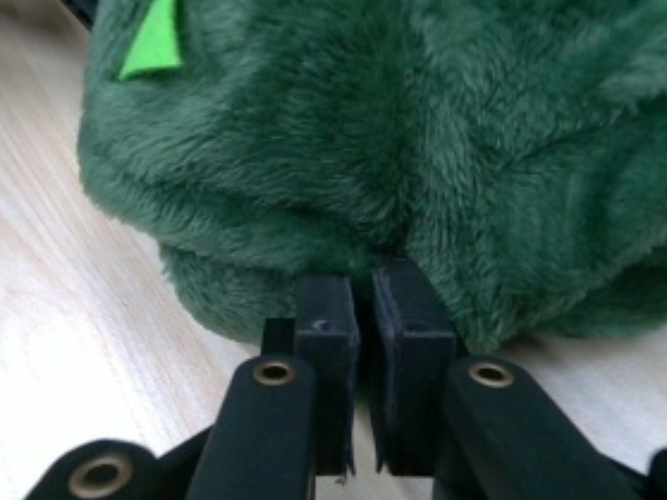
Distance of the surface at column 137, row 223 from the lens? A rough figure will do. Approximately 9 centimetres.
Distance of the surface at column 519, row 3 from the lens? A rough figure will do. Approximately 8 centimetres.
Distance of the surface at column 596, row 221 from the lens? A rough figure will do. Approximately 9 centimetres.
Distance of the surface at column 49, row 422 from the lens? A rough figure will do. Approximately 12 centimetres.
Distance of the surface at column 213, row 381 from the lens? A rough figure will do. Approximately 12 centimetres.
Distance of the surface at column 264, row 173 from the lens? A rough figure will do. Approximately 8 centimetres.
